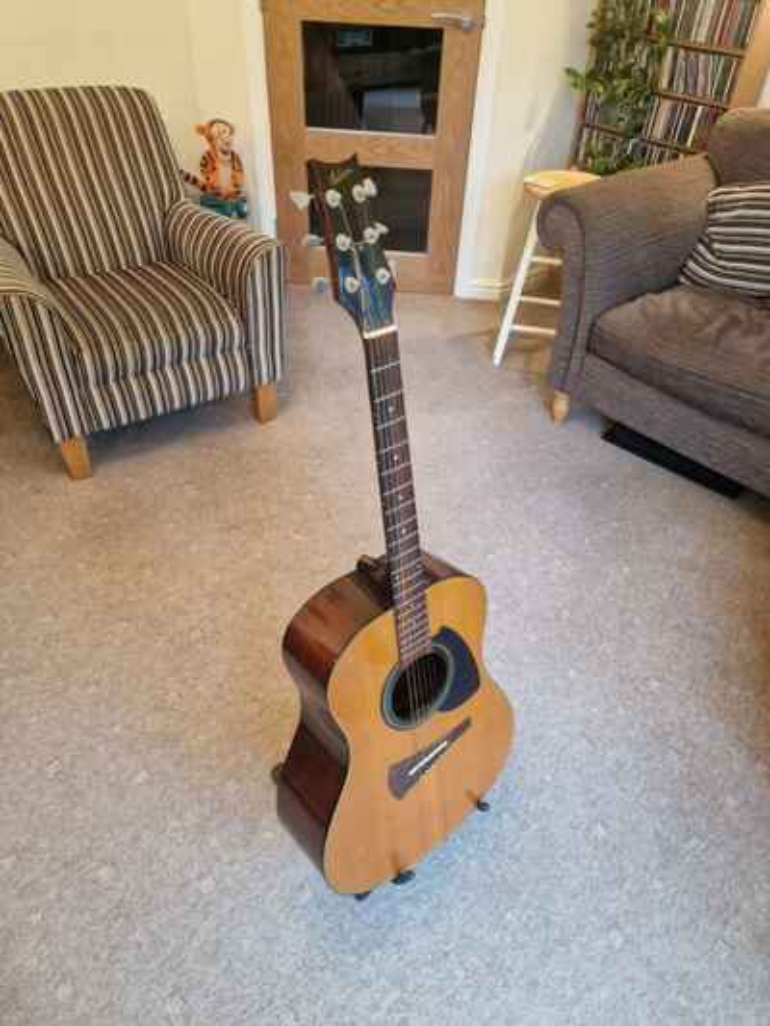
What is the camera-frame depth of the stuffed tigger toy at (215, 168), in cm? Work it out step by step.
Opposite edges: (217, 117), (230, 218)
Real size across the view ≈ 39.2 cm
Size in the image = √((230 - 217)² + (218 - 117)²) = 102 px
Focal length ≈ 700 px
Depth = focal length · real size / size in the image = 700 · 39.2 / 102 = 269.0 cm
